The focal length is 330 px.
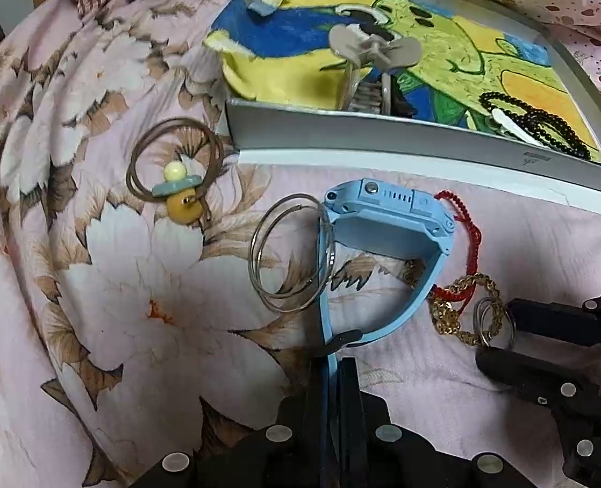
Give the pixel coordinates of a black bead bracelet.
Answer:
(537, 124)

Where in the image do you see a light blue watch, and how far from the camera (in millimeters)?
(379, 222), 121 millimeters

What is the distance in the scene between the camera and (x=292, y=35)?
22.2 centimetres

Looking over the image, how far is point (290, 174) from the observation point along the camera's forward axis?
0.538ft

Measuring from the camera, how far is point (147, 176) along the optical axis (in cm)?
15.7

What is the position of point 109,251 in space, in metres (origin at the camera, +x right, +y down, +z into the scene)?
(-0.090, 0.001, 0.137)

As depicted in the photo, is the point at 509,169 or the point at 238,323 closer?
the point at 238,323

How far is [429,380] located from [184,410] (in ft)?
0.33

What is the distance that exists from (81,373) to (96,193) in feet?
0.29

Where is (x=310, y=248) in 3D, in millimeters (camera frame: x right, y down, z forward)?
(4, 2, 146)

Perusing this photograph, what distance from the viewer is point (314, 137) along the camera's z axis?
163mm

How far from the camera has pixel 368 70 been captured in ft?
0.68

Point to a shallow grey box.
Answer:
(379, 137)

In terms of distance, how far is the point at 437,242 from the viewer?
4.70 inches

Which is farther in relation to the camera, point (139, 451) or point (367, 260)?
point (367, 260)

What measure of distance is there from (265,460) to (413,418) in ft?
0.24

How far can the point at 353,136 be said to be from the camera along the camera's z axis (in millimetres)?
162

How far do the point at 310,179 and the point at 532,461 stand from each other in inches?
7.06

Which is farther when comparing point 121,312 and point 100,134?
point 100,134

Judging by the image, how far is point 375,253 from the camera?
0.14 meters

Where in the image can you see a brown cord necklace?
(176, 179)
